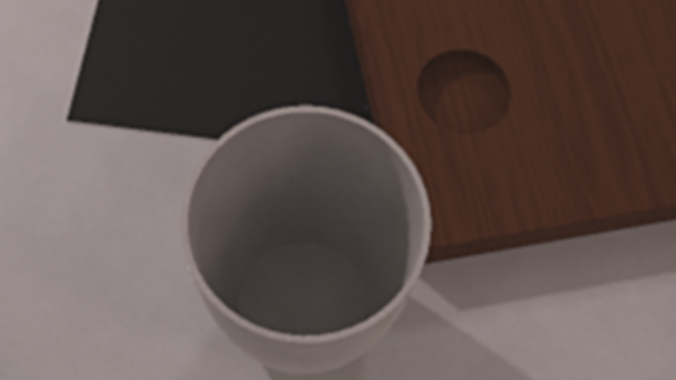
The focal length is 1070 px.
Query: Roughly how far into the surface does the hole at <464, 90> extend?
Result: ~6 mm
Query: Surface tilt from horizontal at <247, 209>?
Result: ~81 deg
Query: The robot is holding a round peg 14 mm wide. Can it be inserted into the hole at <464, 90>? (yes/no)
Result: Yes
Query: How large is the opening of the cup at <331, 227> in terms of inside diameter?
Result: ~53 mm
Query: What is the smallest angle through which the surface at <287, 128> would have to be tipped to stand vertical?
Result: ~1 deg
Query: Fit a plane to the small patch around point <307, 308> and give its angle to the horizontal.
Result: ~0 deg
